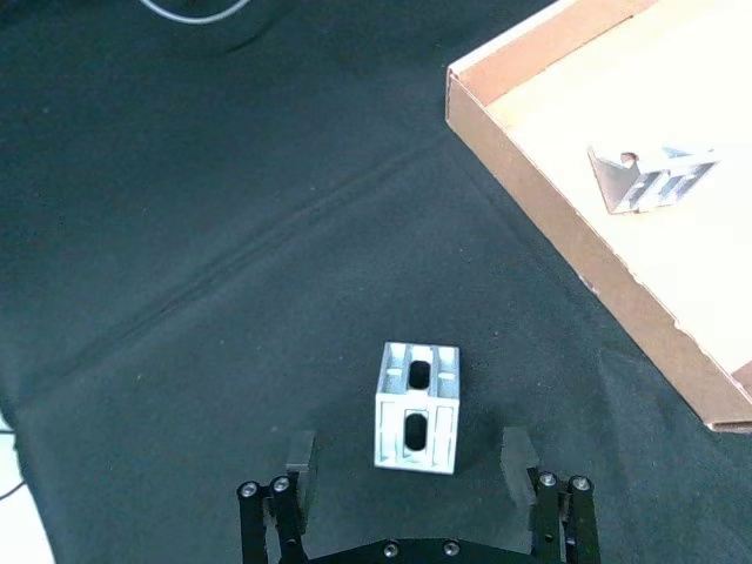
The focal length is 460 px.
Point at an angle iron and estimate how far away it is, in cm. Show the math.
Location: (417, 407)
Endpoints: (413, 470), (420, 344)
Size in pixels = sqrt((420 - 413)^2 + (470 - 344)^2) = 126 px
True size: about 5.5 cm
Depth = focal length * true size / size in pixels = 460 * 5.5 / 126 = 20.1 cm
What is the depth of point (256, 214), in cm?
25.3
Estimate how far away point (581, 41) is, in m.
0.263
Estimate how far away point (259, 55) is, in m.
0.289
